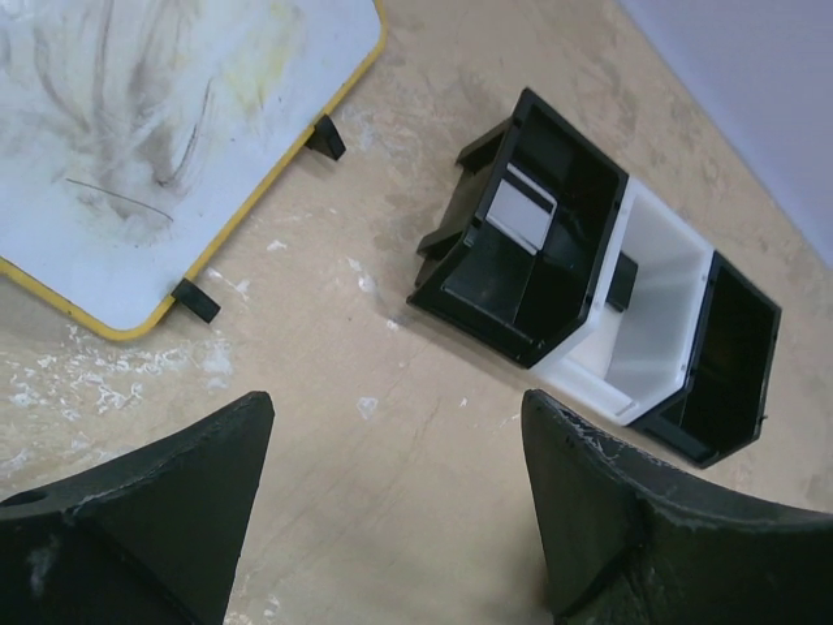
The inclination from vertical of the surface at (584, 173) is 2°.
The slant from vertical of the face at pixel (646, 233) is 4°.
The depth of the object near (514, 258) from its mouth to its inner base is 3 in.
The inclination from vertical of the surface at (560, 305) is 1°.
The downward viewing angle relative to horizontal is 62°.
